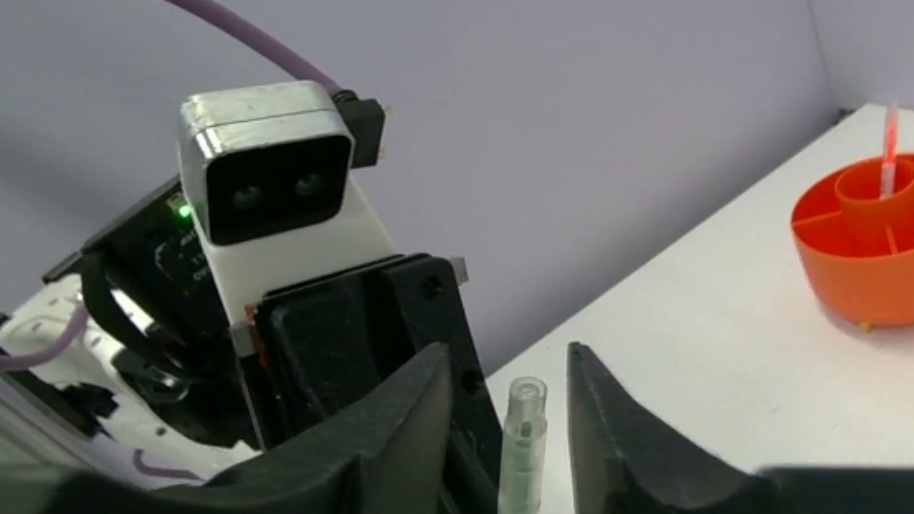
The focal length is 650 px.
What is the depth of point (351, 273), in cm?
20.2
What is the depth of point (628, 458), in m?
0.08
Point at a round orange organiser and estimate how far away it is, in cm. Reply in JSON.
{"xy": [898, 260], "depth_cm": 49.5}
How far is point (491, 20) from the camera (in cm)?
68.7
